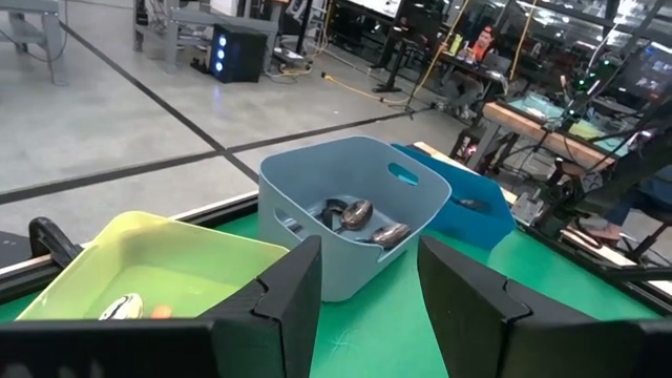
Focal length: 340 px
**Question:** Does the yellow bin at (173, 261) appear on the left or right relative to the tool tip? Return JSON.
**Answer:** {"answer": "left"}

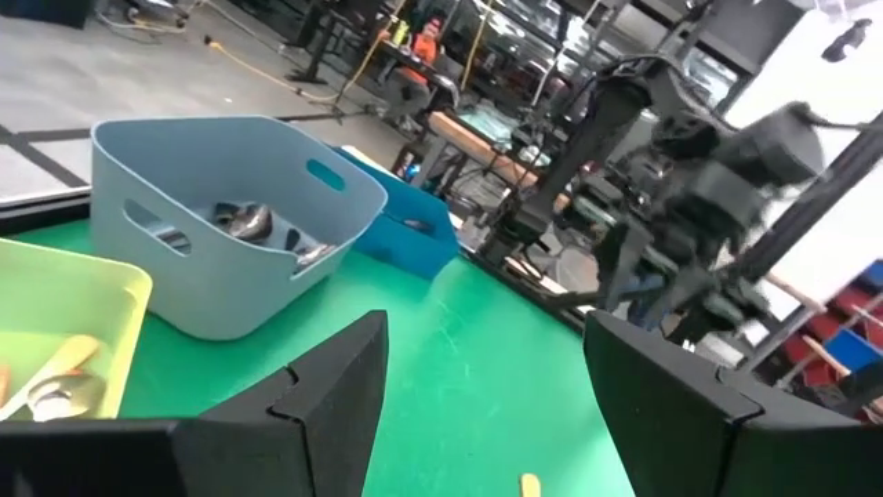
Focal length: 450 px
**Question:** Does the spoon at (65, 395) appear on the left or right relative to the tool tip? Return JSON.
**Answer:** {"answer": "left"}

